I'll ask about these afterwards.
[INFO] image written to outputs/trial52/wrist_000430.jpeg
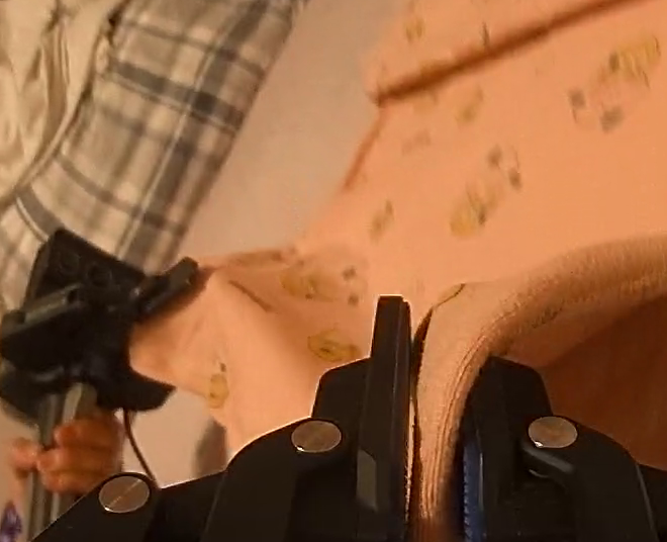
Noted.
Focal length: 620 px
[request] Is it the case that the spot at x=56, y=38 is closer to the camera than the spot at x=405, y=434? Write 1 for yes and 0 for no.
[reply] 0
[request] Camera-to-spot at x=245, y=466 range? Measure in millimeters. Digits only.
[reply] 79
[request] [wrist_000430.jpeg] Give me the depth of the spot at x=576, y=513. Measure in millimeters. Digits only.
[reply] 65
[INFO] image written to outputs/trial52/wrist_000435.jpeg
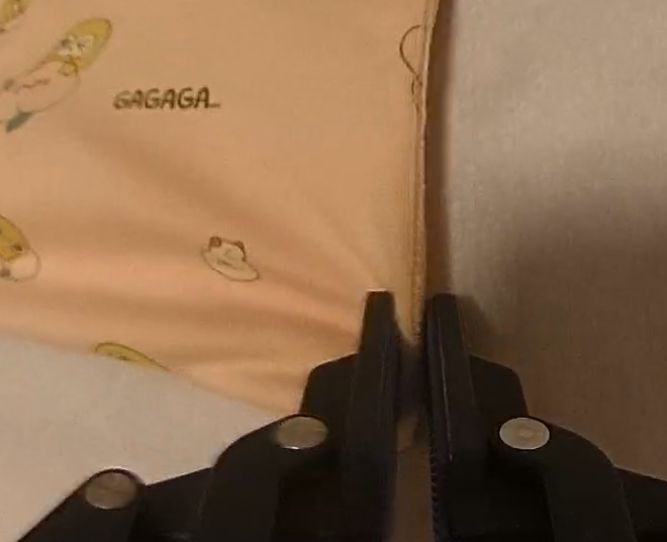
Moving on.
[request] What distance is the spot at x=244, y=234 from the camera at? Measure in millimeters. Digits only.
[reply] 130
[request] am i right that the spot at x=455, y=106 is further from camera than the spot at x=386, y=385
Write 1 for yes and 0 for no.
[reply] 1
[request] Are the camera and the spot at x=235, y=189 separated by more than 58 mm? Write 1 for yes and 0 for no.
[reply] 1
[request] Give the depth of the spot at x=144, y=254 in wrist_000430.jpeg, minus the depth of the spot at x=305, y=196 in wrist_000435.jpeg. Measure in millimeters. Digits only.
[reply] 686
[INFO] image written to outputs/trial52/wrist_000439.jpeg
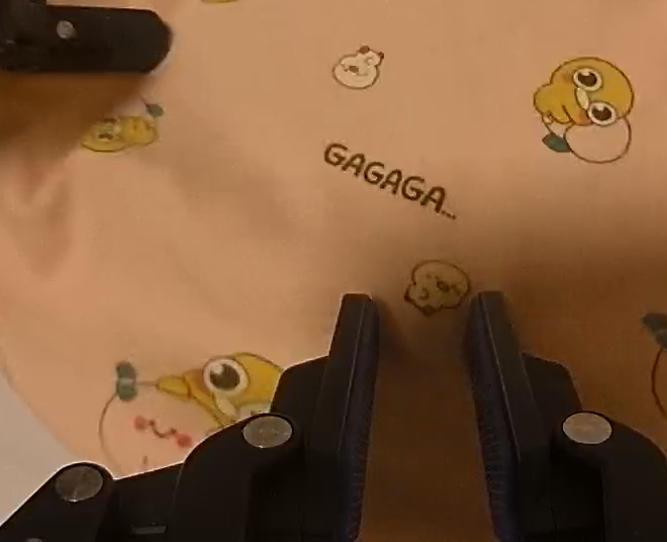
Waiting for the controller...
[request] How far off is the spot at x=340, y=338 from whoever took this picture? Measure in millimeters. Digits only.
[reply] 114
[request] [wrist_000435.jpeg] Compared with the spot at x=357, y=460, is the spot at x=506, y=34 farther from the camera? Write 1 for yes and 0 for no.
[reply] 1
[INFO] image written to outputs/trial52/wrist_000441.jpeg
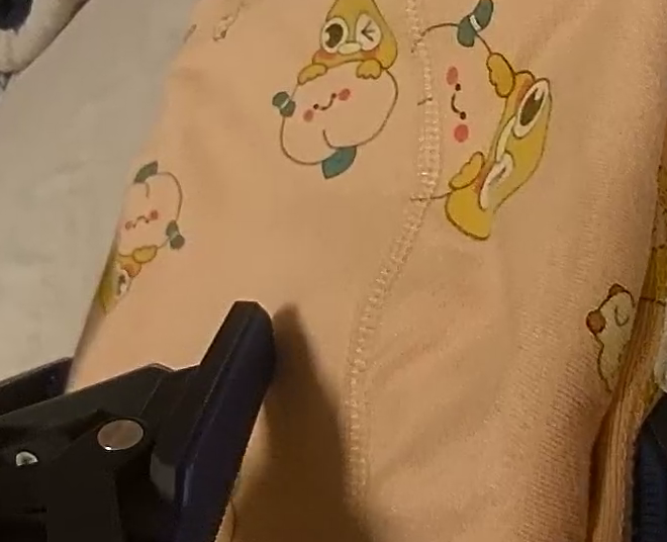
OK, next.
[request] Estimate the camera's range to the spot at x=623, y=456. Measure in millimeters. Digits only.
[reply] 77
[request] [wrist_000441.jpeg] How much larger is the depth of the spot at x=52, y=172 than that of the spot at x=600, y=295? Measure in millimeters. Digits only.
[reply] 323
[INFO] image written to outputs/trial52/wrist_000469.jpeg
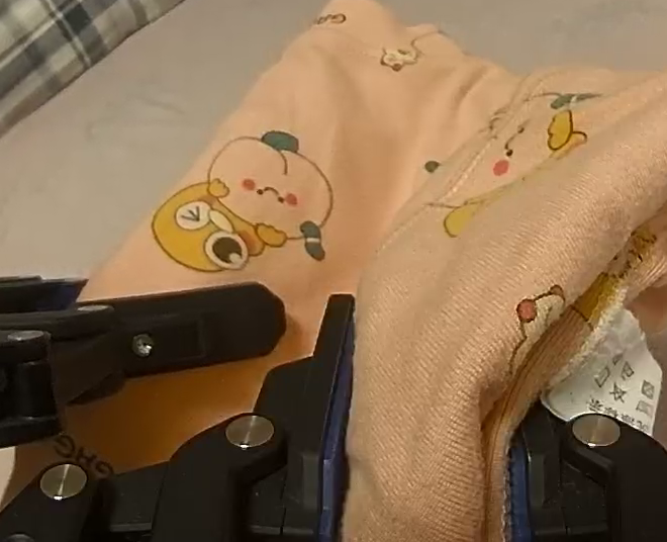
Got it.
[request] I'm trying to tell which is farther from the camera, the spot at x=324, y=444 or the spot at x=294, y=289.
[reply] spot at x=294, y=289
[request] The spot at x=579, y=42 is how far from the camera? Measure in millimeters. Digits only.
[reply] 427
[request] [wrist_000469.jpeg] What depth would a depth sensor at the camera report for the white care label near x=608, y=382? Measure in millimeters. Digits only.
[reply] 104
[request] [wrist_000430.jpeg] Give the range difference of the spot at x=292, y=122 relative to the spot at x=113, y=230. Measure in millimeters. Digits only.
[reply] -187
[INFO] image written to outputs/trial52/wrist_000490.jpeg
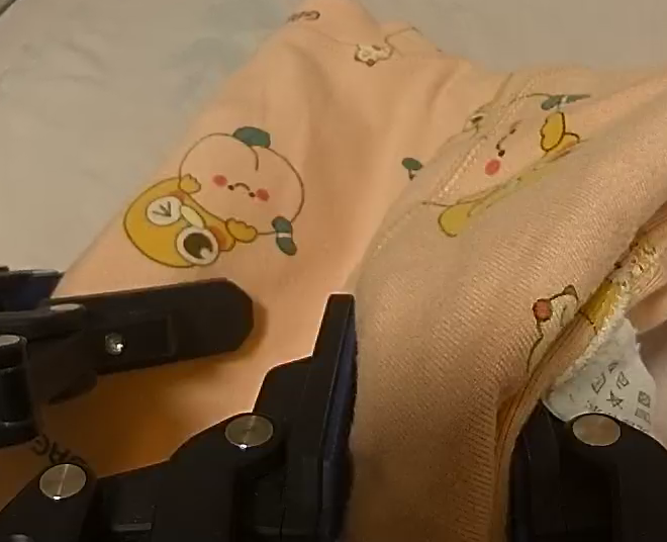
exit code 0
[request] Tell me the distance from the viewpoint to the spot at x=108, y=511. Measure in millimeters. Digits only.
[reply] 76
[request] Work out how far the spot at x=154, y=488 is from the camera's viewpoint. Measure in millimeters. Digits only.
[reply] 79
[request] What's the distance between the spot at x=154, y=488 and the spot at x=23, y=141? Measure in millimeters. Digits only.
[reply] 364
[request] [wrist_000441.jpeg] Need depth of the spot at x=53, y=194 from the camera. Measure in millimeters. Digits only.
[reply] 380
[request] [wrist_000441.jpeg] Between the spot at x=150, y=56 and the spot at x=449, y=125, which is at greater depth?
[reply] spot at x=150, y=56
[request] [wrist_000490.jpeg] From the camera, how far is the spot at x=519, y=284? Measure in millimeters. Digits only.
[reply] 88
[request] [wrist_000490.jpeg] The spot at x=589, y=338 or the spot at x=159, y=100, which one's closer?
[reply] spot at x=589, y=338
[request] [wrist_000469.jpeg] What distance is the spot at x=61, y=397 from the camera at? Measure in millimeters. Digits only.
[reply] 103
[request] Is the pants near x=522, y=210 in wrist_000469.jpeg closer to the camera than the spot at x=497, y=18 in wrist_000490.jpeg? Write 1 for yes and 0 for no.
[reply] 1
